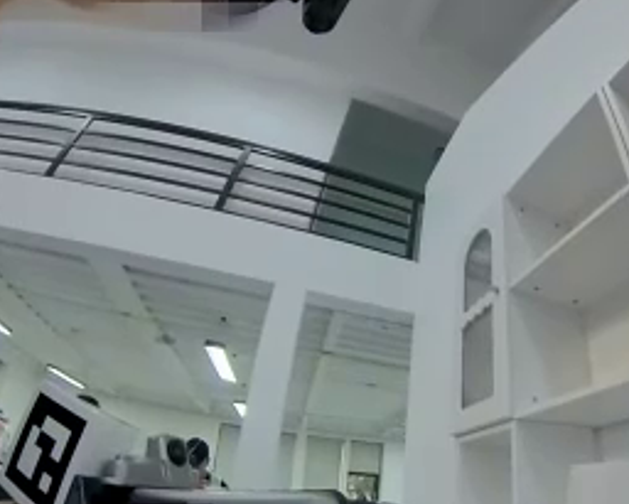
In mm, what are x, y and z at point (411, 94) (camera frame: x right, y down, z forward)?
(963, -1778, 4094)

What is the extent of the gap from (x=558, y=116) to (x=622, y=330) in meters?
1.00

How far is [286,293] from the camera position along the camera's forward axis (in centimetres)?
255.4

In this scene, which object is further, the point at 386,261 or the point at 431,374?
the point at 386,261

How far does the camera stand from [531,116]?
4.955ft

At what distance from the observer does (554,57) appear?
57.07 inches

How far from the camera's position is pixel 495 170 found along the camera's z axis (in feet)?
5.79

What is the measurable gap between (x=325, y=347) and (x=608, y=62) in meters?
3.12

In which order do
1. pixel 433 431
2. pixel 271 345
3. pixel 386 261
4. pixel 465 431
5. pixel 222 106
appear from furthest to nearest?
pixel 222 106
pixel 386 261
pixel 271 345
pixel 433 431
pixel 465 431

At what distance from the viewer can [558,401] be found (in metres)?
0.49

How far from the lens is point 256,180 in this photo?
3.33 m

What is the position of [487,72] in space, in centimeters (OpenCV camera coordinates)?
(208.3, -251.3, 457.7)

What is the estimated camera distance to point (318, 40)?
4351 mm

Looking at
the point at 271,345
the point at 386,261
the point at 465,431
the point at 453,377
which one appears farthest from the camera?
the point at 386,261

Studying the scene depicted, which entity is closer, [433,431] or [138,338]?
[433,431]

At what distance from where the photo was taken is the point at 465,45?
4.43m

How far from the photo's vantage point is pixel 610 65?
985mm

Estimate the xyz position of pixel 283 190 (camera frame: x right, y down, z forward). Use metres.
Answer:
(-0.252, -0.493, 3.230)

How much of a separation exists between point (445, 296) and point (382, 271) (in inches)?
31.02

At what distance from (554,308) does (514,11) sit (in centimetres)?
470.4

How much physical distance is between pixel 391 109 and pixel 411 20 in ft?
4.26

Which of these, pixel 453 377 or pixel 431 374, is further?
pixel 431 374

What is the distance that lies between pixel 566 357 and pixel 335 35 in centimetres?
469.6
